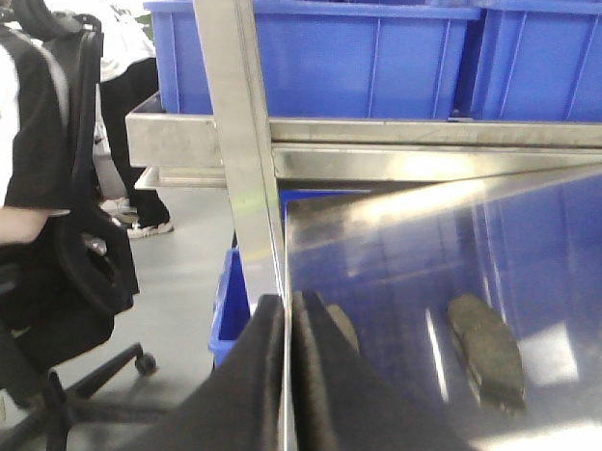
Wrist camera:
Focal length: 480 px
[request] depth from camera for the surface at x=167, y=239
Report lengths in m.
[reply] 2.309m
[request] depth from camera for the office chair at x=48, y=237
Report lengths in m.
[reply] 0.867m
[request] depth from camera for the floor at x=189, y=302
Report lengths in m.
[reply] 1.819m
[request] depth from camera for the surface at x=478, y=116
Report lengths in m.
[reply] 0.696m
